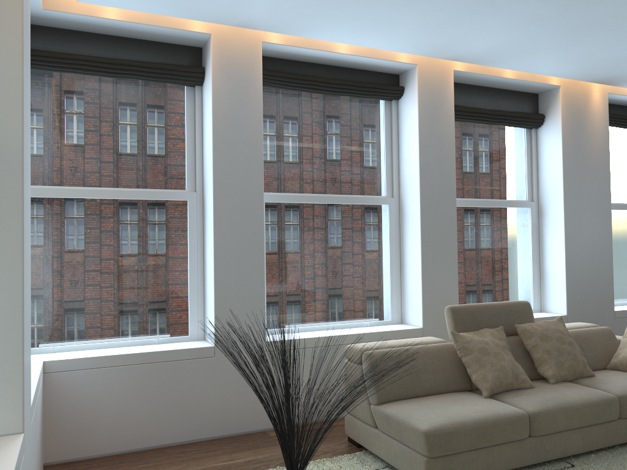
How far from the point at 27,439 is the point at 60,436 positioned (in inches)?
56.0

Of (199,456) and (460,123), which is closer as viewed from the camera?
(199,456)

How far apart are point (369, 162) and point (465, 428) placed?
264cm

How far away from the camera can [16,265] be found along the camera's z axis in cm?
213

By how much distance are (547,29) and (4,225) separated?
12.6 feet

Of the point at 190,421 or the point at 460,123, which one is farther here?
the point at 460,123

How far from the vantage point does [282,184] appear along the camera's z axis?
466 cm

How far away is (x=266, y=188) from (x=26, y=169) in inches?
97.4

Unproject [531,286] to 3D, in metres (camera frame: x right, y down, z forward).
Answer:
(2.30, 0.55, 5.73)

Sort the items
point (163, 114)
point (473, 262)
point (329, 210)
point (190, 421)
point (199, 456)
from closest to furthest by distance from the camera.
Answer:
point (199, 456) → point (190, 421) → point (163, 114) → point (329, 210) → point (473, 262)

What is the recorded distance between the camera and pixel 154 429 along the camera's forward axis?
150 inches

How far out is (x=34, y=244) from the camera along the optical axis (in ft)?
12.6

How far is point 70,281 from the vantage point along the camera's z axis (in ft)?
12.9

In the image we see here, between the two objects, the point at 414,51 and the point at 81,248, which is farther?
the point at 414,51

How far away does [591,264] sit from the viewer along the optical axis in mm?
5625

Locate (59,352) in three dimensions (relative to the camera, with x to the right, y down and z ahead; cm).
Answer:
(-179, 83, 383)

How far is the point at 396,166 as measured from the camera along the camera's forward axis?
5081 mm

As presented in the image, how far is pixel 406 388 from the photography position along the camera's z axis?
3557 mm

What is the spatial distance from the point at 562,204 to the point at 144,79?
13.6 ft

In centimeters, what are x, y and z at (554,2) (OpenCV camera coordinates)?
(160, -155, 361)

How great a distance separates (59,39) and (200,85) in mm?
1038

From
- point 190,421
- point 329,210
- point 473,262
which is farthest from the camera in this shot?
point 473,262

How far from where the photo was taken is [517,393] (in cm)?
364
